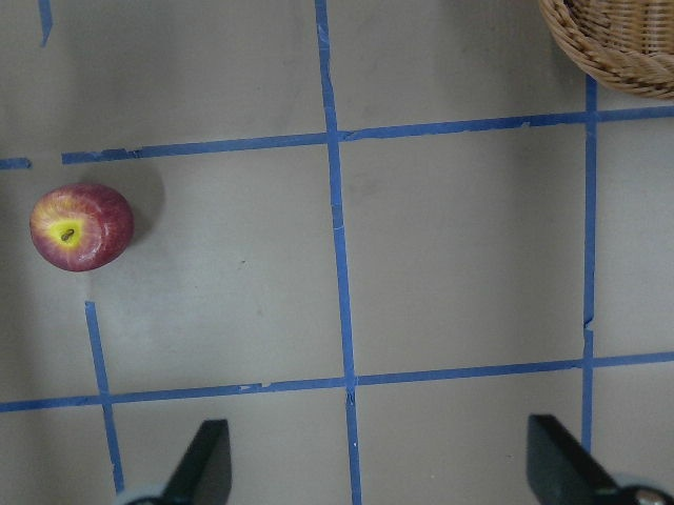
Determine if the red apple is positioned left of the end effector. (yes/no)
Yes.
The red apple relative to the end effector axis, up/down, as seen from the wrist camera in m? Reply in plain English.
In the gripper frame, the red apple's up/down displacement from the approach line is 0.056 metres up.
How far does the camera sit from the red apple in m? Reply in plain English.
The image puts the red apple at a depth of 0.394 metres.
